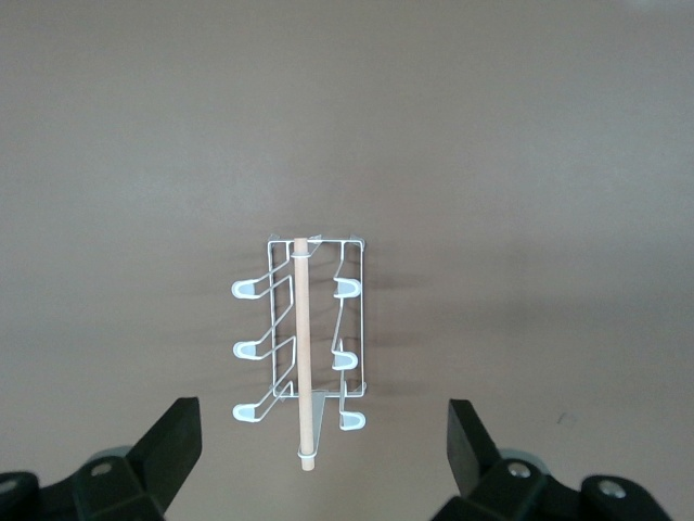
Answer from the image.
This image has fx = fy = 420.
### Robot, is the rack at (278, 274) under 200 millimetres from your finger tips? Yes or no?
No.

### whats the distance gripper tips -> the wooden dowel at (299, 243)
The gap is 267 millimetres.

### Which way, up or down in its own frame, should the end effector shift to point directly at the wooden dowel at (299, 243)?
It's up in the gripper's frame.

